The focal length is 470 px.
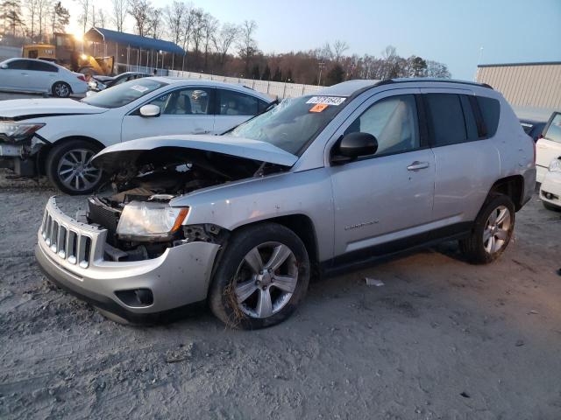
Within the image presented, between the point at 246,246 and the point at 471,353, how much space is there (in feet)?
5.78

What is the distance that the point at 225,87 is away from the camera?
7.34m

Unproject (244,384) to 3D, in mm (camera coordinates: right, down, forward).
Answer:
(-211, 1017, 2705)

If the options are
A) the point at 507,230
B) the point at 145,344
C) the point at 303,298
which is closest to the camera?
the point at 145,344

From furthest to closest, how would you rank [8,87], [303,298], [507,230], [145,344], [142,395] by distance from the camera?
[8,87], [507,230], [303,298], [145,344], [142,395]

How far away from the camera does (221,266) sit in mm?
3031

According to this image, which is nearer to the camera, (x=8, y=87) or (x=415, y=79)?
(x=415, y=79)

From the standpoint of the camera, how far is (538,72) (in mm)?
27469

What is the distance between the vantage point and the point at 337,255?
365 cm

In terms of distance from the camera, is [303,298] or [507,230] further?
[507,230]

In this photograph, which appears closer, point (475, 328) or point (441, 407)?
point (441, 407)

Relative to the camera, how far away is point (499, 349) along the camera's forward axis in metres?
3.38

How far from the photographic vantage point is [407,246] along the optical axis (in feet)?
13.7

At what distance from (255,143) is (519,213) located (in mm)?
6272

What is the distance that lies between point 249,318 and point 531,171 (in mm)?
3806

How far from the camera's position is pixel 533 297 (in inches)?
175

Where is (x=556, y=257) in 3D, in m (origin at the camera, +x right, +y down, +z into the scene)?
(3.36, 0.58, 5.66)

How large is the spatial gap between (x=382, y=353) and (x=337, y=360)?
1.15ft

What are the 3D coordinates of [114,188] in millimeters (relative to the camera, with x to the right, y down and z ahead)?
(-1376, -178, 3855)

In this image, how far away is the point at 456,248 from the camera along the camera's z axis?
5.62 m

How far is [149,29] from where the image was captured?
75438 mm

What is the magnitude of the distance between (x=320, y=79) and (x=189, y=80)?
5120cm

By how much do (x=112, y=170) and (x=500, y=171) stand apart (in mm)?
3744
